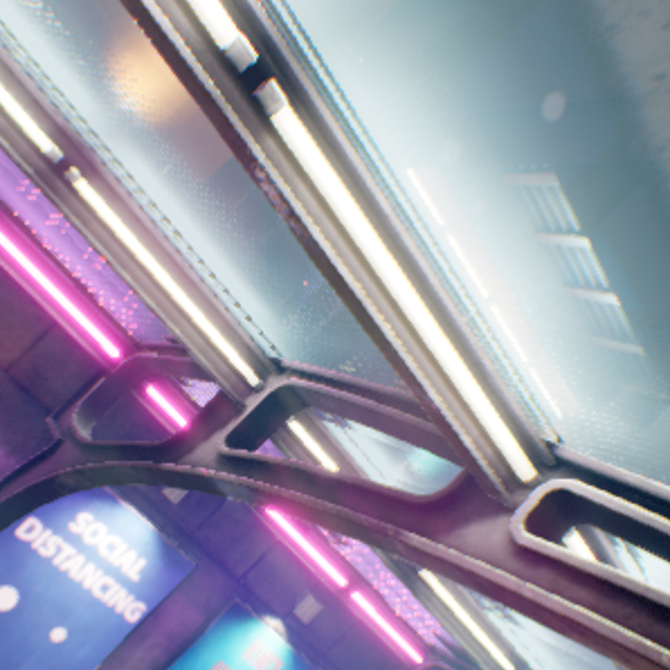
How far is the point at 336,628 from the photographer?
11922 mm

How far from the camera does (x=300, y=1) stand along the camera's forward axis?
47.0 feet

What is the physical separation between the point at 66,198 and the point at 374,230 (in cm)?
296

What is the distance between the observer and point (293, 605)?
11410 millimetres

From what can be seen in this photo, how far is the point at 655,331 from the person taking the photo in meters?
15.2

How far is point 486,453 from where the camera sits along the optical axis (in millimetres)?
3489

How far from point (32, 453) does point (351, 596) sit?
5.22m

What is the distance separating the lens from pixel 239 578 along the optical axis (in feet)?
35.6

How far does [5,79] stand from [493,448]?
387 centimetres

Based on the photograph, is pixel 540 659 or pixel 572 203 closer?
pixel 540 659

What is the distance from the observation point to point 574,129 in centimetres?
1148

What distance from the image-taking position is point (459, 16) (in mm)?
10530

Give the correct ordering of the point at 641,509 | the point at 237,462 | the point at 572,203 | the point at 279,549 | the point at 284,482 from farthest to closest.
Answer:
the point at 572,203 > the point at 279,549 > the point at 237,462 > the point at 284,482 > the point at 641,509

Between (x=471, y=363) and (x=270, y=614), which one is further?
(x=270, y=614)

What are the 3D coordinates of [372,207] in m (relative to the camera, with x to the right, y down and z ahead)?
(0.13, -0.48, 2.95)

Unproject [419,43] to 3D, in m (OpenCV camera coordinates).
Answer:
(1.16, -4.22, 11.56)

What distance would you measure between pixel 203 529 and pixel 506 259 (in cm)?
1091

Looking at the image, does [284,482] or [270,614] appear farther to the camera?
[270,614]

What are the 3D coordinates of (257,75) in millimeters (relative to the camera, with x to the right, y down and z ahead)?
(-289, -887, 2639)

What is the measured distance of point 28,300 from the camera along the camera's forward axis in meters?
8.69

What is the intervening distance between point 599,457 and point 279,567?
1171 centimetres

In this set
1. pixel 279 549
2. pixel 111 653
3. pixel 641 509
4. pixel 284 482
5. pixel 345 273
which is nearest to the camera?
pixel 345 273

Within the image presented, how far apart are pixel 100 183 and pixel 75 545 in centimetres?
612
